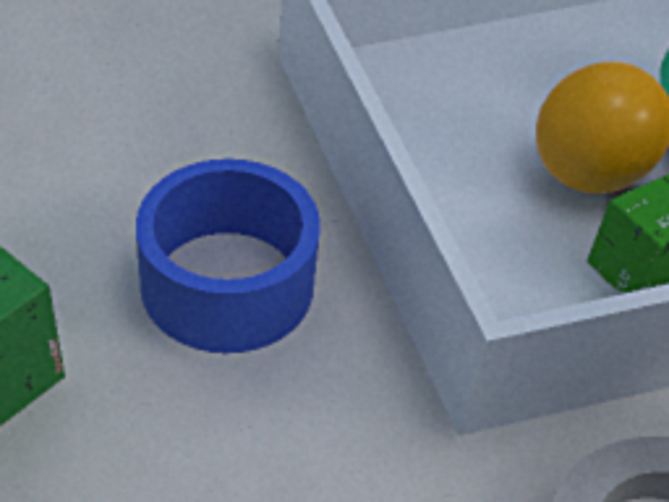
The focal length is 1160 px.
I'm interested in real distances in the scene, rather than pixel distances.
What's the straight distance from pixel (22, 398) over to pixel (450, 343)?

21.0 cm.

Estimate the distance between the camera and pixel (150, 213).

59.6 cm.

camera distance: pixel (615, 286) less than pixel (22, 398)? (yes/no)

No.

